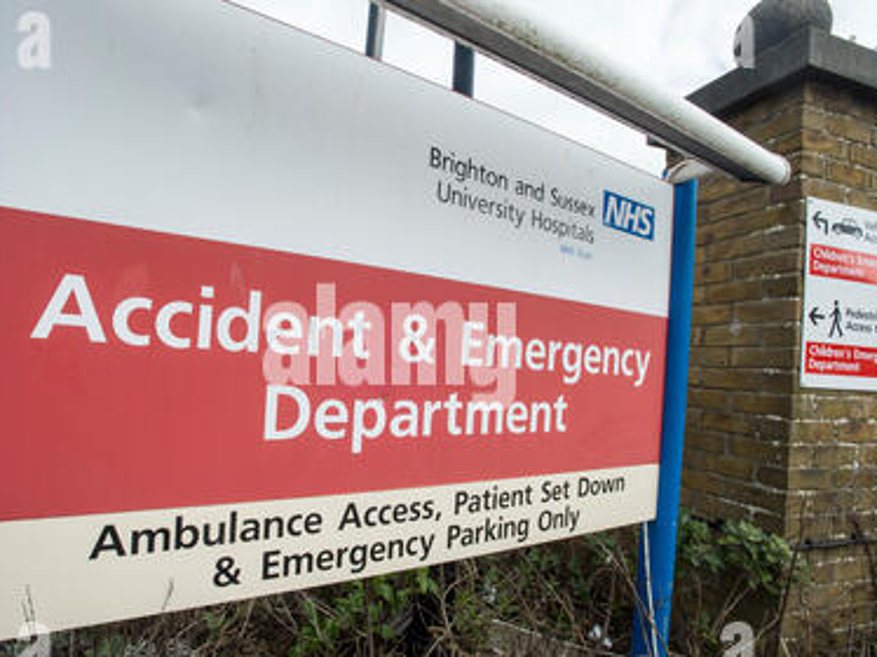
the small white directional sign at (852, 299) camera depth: 198 cm
